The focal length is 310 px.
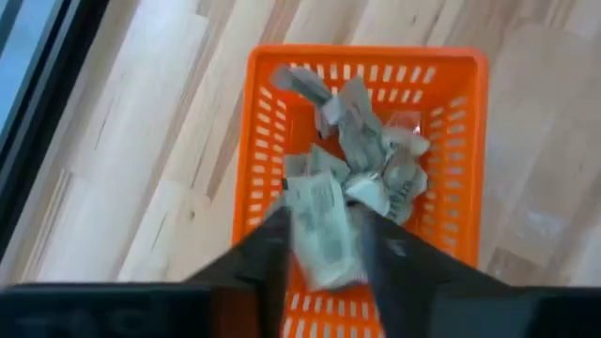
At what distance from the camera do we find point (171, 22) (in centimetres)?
22.0

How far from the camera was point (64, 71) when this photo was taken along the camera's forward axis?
221 mm

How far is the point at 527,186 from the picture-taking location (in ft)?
0.599

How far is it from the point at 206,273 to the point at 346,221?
114 millimetres

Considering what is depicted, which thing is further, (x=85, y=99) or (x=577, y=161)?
(x=85, y=99)

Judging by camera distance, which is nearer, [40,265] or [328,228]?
[328,228]

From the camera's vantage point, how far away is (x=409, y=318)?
0.230ft

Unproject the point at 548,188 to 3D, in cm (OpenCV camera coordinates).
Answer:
(14.8, 1.0, 18.1)

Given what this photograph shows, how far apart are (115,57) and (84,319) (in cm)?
24.3

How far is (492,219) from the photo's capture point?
0.184m

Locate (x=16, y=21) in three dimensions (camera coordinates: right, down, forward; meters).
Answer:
(-0.210, -0.111, 0.221)

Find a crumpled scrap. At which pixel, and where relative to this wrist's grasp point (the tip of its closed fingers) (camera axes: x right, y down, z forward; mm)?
(320, 230), offset (0, 13, 56)

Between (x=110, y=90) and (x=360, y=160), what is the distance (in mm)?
190

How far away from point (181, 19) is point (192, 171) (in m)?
0.111

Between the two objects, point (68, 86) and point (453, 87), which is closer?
point (453, 87)

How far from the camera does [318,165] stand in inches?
7.20

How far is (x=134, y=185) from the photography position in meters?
0.219

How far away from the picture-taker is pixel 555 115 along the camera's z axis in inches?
7.17
